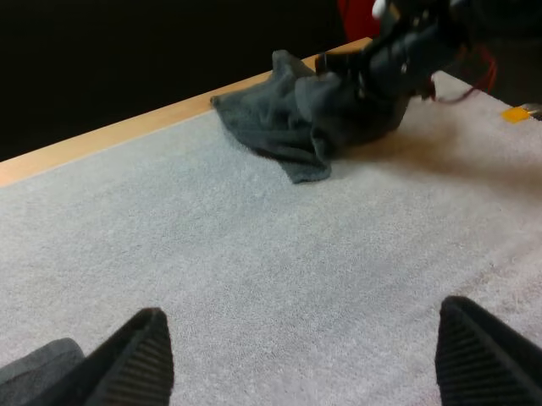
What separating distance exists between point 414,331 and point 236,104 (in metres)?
0.43

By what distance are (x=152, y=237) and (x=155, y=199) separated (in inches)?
2.61

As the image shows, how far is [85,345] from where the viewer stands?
0.48 m

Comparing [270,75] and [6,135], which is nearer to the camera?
[270,75]

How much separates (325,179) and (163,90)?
0.46 m

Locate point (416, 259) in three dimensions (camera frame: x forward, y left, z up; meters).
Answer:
(0.548, -0.142, -0.050)

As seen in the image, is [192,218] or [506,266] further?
[192,218]

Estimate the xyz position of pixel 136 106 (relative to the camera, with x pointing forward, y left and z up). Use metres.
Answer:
(0.956, 0.269, 0.196)

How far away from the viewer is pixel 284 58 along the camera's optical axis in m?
0.74

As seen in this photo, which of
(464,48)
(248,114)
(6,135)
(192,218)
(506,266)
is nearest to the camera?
(464,48)

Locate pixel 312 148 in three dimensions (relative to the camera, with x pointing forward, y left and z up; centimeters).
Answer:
(67.1, -4.0, 8.3)

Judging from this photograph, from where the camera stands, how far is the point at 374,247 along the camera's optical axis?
1.841 feet

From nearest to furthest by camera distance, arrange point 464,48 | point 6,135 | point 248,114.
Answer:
point 464,48 < point 248,114 < point 6,135

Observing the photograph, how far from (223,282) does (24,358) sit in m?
0.19

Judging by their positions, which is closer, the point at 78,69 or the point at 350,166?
the point at 350,166

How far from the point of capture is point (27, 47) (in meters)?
0.87

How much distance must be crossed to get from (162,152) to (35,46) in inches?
14.12

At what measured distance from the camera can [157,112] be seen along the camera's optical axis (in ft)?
2.56

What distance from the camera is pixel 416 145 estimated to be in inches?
27.52

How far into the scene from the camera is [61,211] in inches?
24.35

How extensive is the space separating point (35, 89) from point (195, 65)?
0.928 feet

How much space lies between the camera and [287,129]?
68.6 centimetres

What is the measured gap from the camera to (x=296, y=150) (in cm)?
66.8
